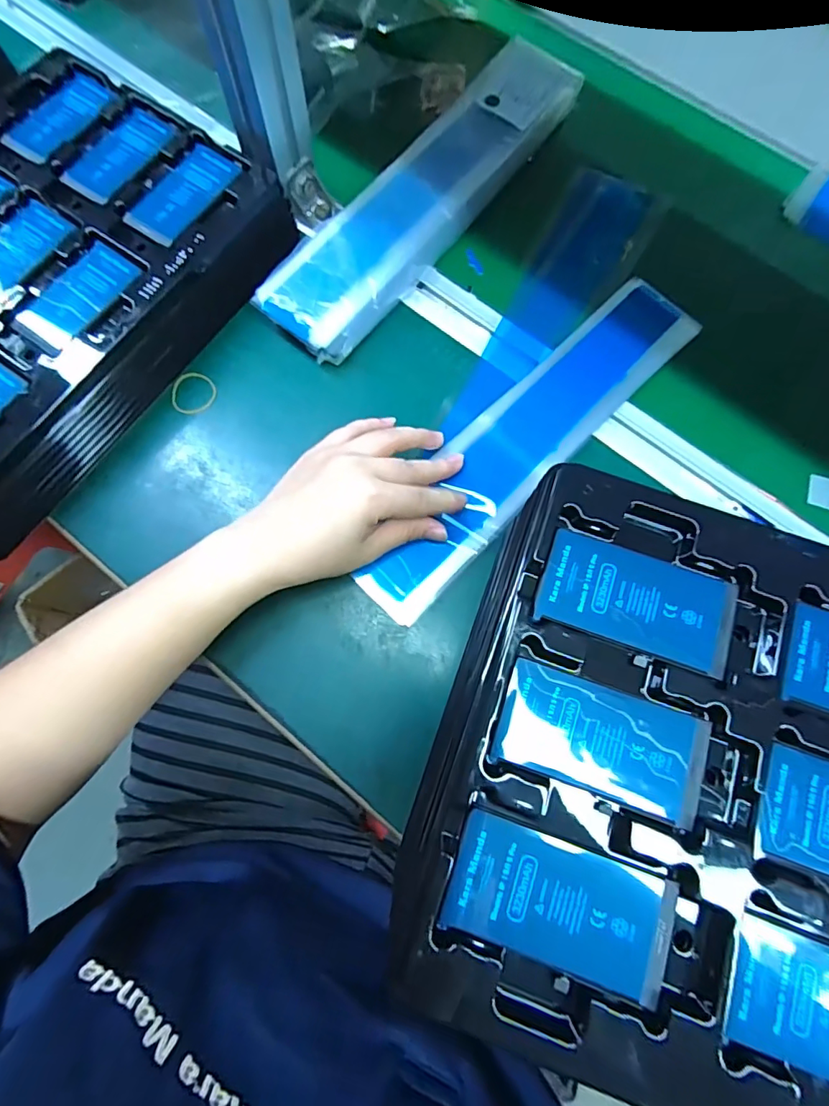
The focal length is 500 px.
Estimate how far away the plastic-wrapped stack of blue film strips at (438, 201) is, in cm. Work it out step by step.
Opposite edges: (552, 58), (291, 336)
Real size ≈ 30.9 cm
Apparent size = √((552 − 291)² + (336 − 58)²) = 381 px
Distance from the camera = focal length × real size / apparent size = 500 × 30.9 / 381 = 40.6 cm
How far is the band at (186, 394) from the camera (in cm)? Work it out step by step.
Opposite edges: (170, 393), (217, 393)
Real size ≈ 3.6 cm
Apparent size = 217 − 170 = 47 px
Distance from the camera = focal length × real size / apparent size = 500 × 3.6 / 47 = 38.3 cm
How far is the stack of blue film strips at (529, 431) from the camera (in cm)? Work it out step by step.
Opposite edges: (662, 295), (367, 595)
Real size ≈ 30.8 cm
Apparent size = √((662 − 367)² + (595 − 295)²) = 421 px
Distance from the camera = focal length × real size / apparent size = 500 × 30.8 / 421 = 36.6 cm
